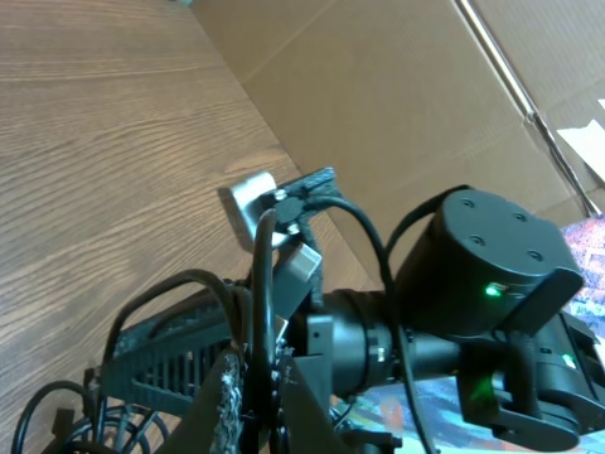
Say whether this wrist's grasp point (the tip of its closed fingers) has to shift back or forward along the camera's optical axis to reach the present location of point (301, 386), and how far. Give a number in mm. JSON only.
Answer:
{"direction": "back", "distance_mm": 20}

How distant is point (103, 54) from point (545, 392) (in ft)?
2.25

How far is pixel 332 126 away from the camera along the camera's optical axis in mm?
889

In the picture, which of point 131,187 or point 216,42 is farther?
point 216,42

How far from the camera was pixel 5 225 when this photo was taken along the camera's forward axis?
0.39m

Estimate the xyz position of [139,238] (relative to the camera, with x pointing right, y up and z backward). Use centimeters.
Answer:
(-21.1, -1.5, -51.1)

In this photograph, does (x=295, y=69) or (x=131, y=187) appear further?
(x=295, y=69)

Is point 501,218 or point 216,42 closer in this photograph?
point 501,218

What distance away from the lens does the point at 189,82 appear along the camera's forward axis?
0.77 meters

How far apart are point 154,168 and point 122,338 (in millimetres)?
432

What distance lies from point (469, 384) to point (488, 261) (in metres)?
0.10

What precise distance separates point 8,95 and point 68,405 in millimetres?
360

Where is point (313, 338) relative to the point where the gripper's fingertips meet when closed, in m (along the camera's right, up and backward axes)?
(0.014, -0.018, -0.097)

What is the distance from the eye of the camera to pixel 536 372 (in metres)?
0.23

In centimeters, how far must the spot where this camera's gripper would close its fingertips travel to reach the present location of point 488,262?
13.2

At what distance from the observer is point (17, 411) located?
32.8cm

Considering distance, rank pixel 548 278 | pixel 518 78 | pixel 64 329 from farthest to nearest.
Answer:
1. pixel 518 78
2. pixel 64 329
3. pixel 548 278

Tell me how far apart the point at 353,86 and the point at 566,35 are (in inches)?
14.03

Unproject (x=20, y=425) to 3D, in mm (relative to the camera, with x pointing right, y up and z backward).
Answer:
(-240, -169, -325)

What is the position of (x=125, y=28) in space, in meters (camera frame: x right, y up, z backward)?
(-0.308, 0.345, -0.683)

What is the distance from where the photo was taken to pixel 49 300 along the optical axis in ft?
1.28

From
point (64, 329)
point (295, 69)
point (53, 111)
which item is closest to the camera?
point (64, 329)

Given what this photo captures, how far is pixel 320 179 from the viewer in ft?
0.72

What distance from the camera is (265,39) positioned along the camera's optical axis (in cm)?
87.1

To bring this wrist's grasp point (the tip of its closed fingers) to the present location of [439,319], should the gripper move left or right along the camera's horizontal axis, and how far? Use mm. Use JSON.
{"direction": "right", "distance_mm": 81}

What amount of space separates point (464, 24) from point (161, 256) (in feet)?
2.13

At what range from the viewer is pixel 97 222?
47.4cm
